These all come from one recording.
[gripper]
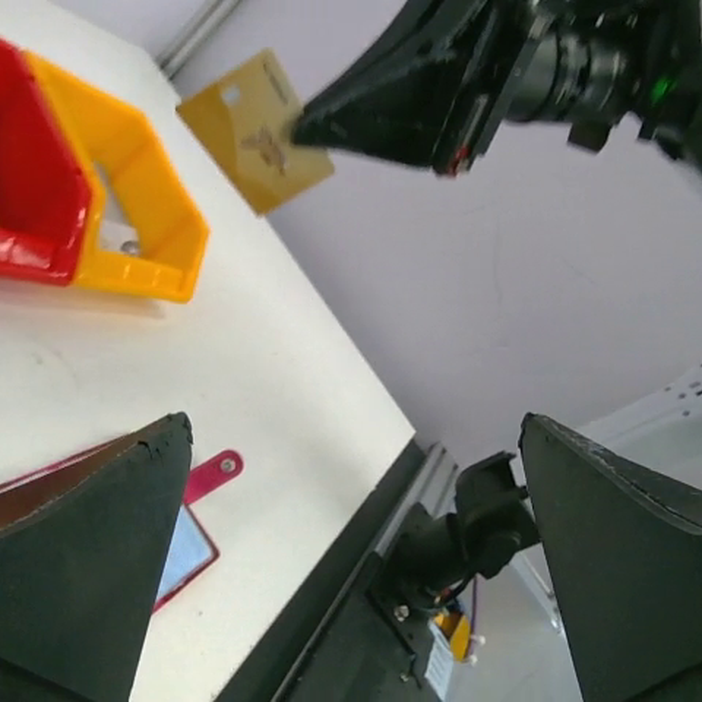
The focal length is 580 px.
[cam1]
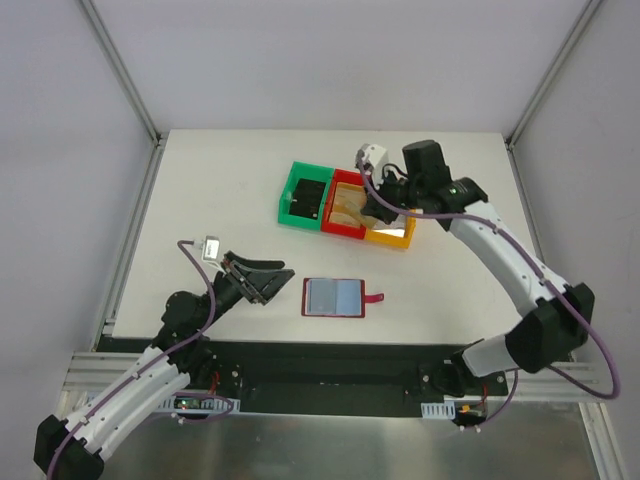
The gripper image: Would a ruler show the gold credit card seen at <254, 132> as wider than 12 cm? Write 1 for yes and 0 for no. 0
